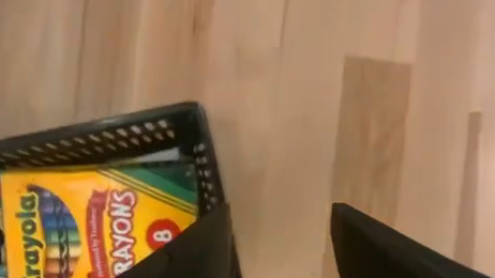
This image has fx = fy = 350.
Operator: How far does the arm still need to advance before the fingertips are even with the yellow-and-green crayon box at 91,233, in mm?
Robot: approx. 56 mm
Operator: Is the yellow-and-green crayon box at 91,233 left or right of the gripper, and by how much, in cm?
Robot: left: 9.3 cm
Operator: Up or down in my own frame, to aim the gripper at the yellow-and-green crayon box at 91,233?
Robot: down
